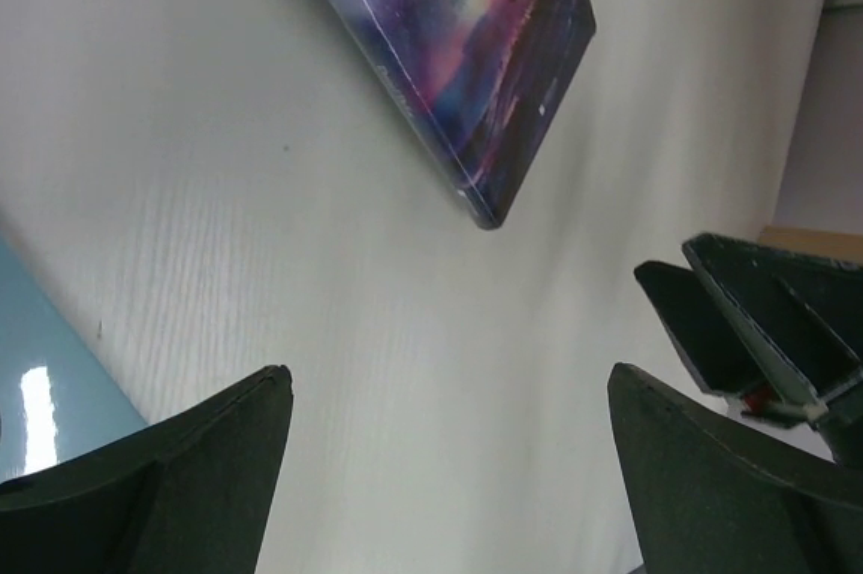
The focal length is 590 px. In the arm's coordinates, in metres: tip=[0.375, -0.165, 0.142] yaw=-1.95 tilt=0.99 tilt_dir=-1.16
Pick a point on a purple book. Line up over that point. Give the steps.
Purple book: at (474, 35)
Where the gripper would land: (222, 305)
Error right in the picture ≈ 0.104 m
Error up in the picture ≈ 0.109 m
Picture right, in the arm's axes = (cos(yaw), sin(yaw)) = (cos(-1.95), sin(-1.95)) = (-0.370, -0.929)
Picture up, in the arm's axes = (-sin(yaw), cos(yaw)) = (0.929, -0.370)
Move = error right · picture right + error up · picture up = 0.104 · (-0.370, -0.929) + 0.109 · (0.929, -0.370) = (0.063, -0.137) m
New position = tip + move = (0.375, -0.165) + (0.063, -0.137) = (0.438, -0.302) m
Length of the move = √(0.063² + (-0.137)²) = 0.151 m
Lined up before moving (within 0.02 m)? 0.151 ≥ 0.02, so no
